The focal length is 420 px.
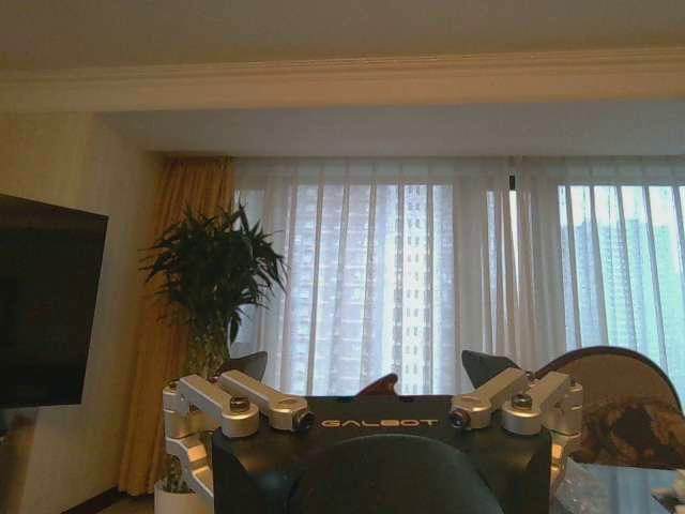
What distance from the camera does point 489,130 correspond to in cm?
234.4

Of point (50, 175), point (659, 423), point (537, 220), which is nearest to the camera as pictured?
point (659, 423)

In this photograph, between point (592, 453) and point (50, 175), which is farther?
point (50, 175)

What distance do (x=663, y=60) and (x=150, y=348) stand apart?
3232mm

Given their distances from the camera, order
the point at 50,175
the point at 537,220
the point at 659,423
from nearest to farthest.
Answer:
the point at 659,423
the point at 50,175
the point at 537,220

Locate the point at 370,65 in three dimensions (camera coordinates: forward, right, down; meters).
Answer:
(2.124, 0.131, -0.989)

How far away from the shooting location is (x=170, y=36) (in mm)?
2038

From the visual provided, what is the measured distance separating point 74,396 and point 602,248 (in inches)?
123.94

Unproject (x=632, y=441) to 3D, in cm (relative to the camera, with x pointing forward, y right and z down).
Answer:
(169.6, 116.7, 73.4)

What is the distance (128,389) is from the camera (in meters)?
2.71

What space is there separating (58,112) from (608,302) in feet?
11.40

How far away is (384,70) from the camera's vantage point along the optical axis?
211.8cm

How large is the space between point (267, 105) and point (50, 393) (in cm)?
172.1

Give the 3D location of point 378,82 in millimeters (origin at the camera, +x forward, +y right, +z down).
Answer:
(2124, 169, -902)

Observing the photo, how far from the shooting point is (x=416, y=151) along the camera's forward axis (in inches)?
106.35

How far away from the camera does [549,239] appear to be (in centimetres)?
280.2

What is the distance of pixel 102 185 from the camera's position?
239.9 cm

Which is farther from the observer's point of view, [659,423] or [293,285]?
[293,285]

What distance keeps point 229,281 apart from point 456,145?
1.56m

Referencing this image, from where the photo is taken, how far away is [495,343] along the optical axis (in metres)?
2.69

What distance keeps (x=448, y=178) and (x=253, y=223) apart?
4.618 feet

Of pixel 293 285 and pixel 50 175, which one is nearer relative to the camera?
pixel 50 175

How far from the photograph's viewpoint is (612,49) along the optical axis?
197.0cm
